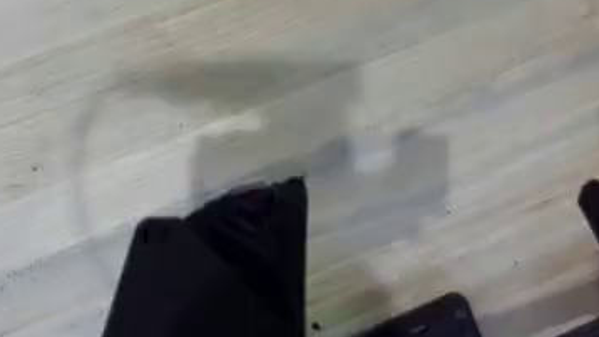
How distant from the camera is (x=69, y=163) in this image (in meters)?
0.45

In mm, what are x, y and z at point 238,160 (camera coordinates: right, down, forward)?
(-47, -7, 467)

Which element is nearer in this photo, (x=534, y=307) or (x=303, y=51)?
(x=303, y=51)

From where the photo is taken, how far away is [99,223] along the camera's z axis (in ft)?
1.51

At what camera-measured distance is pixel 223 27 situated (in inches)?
17.94

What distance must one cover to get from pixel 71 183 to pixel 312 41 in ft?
0.69

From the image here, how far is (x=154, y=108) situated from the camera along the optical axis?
1.497 ft

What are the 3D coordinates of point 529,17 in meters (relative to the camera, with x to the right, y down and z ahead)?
(0.184, -0.120, 0.480)

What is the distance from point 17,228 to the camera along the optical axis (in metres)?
0.45

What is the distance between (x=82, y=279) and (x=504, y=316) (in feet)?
1.10

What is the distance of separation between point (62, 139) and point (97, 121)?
2.9 cm

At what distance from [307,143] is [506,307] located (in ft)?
0.70

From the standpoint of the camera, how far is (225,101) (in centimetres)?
46.1

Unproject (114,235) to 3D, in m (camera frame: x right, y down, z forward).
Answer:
(-0.139, 0.050, 0.462)

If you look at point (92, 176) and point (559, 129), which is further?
point (559, 129)

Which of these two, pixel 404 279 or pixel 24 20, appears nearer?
pixel 24 20

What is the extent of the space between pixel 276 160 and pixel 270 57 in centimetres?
7.8

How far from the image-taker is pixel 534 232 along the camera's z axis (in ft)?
1.64

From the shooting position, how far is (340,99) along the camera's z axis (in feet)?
1.54

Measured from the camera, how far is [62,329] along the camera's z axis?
0.47 metres

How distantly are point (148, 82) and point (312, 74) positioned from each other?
4.86 inches
